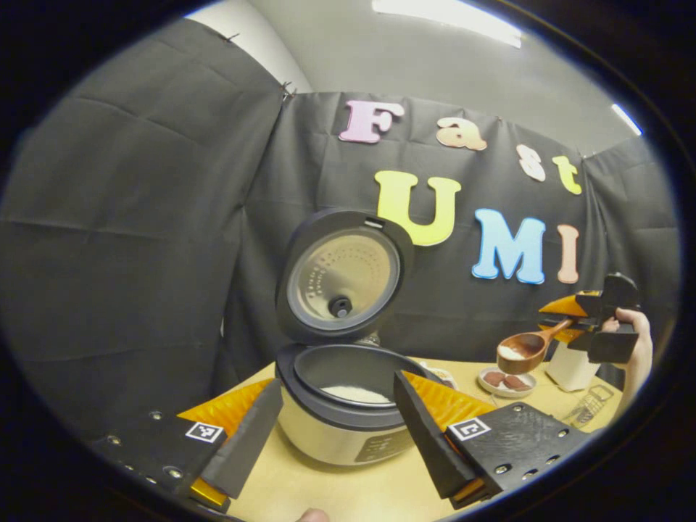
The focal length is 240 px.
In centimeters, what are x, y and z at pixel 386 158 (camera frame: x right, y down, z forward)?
(18.6, -54.0, 97.1)

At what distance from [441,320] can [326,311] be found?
0.64m

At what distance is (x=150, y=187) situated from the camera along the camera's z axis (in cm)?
47.0

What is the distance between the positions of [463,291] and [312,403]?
33.14 inches

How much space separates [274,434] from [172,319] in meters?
0.52

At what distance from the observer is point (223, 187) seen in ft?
2.51

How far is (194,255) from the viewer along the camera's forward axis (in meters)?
0.66

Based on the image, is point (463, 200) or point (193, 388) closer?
point (193, 388)

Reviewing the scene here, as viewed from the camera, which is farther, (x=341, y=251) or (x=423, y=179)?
(x=423, y=179)

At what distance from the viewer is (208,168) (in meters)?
0.68

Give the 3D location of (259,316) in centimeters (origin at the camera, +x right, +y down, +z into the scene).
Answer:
(-35.8, 25.5, 86.4)

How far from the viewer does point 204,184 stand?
2.214ft

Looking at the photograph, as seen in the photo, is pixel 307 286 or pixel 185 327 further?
pixel 185 327

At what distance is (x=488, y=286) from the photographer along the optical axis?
0.86 metres

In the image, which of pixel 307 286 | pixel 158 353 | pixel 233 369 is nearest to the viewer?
pixel 307 286

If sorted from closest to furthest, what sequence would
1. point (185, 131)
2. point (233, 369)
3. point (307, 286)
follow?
1. point (307, 286)
2. point (185, 131)
3. point (233, 369)

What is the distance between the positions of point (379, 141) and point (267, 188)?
1.967 ft

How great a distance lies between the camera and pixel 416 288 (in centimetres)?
89.8

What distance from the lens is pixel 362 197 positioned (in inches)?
37.10

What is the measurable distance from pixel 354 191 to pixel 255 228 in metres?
0.45

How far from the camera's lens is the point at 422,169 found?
950 mm

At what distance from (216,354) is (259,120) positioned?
1.23 metres

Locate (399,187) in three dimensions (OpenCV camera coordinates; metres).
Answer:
(0.224, -0.361, 0.941)
